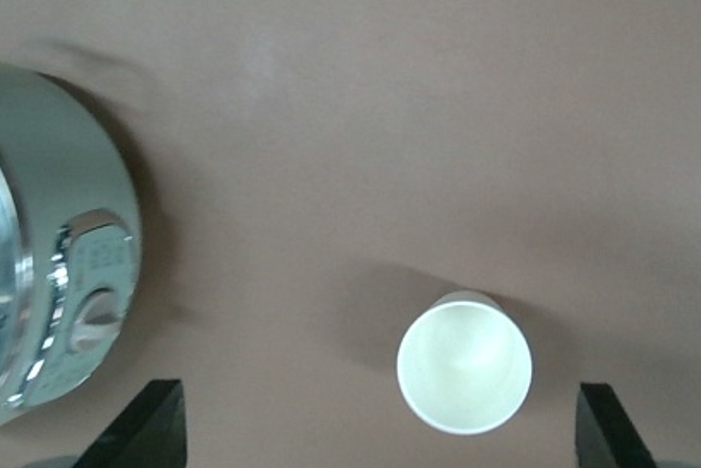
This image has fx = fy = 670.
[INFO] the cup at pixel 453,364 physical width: 7.6 centimetres.
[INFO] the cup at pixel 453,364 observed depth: 39.8 centimetres.
